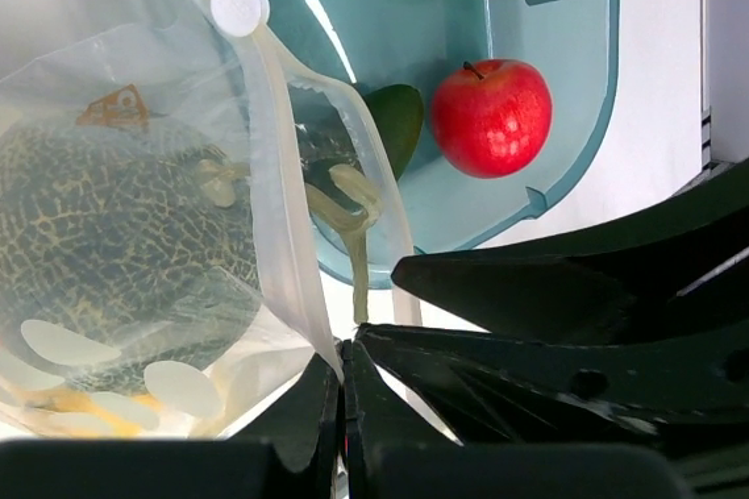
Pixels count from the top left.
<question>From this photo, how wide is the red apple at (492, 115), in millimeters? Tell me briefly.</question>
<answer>For the red apple at (492, 115), the width is 77 mm.</answer>
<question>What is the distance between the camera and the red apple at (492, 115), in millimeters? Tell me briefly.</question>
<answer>The red apple at (492, 115) lies at roughly 323 mm from the camera.</answer>
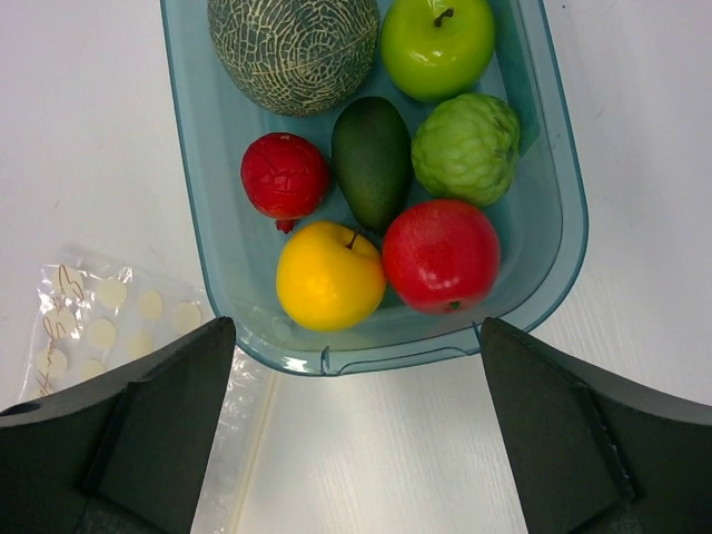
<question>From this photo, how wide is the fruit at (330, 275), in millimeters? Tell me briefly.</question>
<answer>For the fruit at (330, 275), the width is 77 mm.</answer>
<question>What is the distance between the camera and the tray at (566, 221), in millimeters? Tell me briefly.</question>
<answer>The tray at (566, 221) lies at roughly 256 mm from the camera.</answer>
